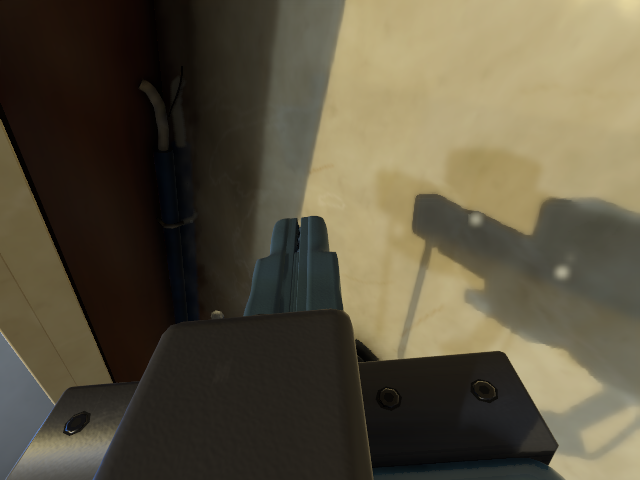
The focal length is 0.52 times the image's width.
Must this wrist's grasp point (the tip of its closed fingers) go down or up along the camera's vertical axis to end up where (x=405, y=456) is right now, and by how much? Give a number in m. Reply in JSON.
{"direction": "down", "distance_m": 0.034}

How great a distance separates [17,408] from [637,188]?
9.333 ft

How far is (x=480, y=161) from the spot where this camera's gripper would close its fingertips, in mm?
109

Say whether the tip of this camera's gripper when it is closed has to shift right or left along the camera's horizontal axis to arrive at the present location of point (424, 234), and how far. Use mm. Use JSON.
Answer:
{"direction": "right", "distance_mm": 78}

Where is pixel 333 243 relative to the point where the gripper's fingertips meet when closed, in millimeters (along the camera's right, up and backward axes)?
(19, -2, -138)

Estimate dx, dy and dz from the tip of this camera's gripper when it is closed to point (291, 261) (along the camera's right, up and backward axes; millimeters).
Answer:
(-3, -6, 35)

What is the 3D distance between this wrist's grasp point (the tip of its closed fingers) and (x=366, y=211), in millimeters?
110

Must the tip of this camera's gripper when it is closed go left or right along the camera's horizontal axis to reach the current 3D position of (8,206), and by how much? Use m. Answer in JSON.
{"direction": "left", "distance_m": 0.138}

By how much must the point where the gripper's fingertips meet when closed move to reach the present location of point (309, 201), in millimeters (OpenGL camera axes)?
(-1, 35, -139)

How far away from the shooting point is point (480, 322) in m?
0.225

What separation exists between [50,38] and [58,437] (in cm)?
38.1

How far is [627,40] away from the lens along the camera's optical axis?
13.2 centimetres

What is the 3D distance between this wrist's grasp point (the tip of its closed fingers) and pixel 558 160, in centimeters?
12.7

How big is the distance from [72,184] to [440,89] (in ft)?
1.349

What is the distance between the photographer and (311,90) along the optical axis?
0.249m

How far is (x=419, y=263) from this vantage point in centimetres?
24.1

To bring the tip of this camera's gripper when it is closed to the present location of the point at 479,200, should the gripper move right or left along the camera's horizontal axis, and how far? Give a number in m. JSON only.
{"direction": "right", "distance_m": 0.099}

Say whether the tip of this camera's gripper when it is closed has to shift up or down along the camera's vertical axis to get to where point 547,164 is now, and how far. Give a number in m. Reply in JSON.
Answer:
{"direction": "up", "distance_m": 0.038}

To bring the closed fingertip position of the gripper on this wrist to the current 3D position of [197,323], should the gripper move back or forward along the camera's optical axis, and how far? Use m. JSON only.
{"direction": "back", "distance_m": 0.102}

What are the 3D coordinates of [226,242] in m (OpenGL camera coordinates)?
(-0.121, -0.003, -0.441)
